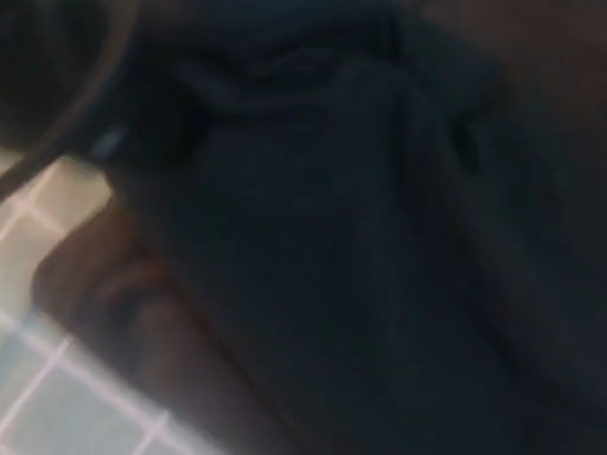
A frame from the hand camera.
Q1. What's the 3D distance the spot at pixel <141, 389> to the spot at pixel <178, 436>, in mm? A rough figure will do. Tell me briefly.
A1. My estimate is 22mm.

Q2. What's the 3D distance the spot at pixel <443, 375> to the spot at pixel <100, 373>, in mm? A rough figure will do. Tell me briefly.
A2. My estimate is 127mm.

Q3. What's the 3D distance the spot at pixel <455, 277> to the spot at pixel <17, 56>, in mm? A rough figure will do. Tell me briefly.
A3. My estimate is 182mm.

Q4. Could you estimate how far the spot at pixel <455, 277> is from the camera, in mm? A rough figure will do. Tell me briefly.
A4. Estimated at 387mm.

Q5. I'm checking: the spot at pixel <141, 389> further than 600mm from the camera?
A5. No.

